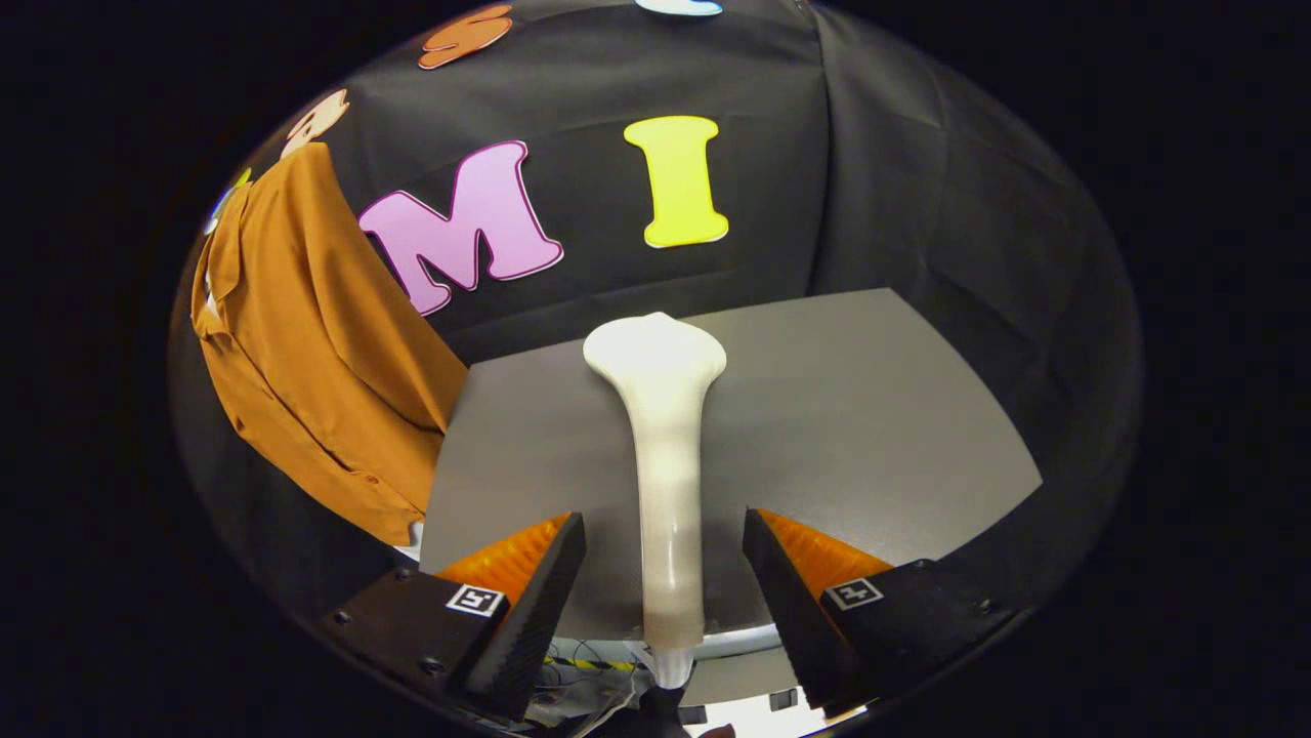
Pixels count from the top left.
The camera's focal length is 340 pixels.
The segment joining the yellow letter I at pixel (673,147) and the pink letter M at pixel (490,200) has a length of 33.3 centimetres.
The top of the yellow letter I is 19.3 centimetres above the work surface.
